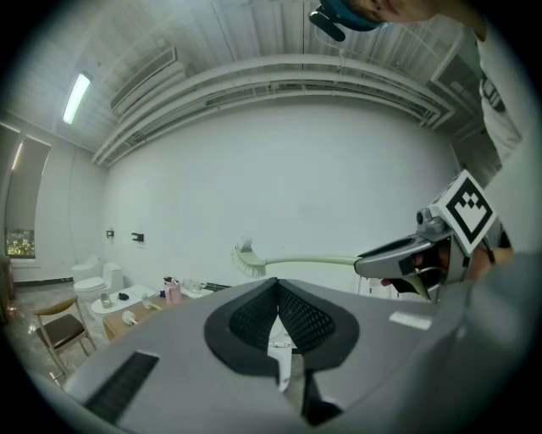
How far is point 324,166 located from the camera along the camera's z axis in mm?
1001

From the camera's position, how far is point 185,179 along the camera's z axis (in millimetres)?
1179

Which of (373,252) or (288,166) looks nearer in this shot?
(373,252)

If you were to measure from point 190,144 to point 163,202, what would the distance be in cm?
73.7

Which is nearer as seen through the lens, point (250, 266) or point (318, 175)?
point (250, 266)

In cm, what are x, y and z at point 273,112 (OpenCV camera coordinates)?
(1.3, -109.8, 113.6)

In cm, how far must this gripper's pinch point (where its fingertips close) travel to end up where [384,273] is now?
13.2

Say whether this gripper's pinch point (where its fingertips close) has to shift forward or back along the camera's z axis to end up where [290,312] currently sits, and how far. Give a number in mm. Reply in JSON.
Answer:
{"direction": "back", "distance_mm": 28}

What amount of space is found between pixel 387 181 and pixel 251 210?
4.096ft

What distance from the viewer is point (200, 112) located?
1184mm

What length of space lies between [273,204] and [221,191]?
1.600ft

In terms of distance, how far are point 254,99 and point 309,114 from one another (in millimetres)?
611

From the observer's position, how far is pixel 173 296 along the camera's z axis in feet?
1.79

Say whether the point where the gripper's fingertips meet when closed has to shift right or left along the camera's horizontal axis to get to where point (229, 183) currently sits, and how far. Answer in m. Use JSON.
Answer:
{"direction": "left", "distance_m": 0.391}

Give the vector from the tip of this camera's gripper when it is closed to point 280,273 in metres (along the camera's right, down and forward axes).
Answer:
(0.055, 0.393, 0.834)

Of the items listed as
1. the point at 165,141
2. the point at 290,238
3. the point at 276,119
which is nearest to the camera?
the point at 290,238

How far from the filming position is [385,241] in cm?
86.0

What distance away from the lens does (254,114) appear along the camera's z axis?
1163 mm

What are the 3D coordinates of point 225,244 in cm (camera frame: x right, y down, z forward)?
(-39.8, 24.2, 103.3)

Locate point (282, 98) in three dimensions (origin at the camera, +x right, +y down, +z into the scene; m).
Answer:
(0.110, -1.330, 1.146)

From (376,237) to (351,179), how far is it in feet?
1.74

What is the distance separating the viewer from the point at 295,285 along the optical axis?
0.311ft

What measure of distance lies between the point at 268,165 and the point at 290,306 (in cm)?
110.6

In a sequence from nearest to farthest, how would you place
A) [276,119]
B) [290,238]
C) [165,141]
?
[290,238]
[276,119]
[165,141]

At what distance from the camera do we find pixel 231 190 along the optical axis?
3.557 ft

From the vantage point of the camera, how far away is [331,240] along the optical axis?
0.93m

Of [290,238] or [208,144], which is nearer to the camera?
[290,238]
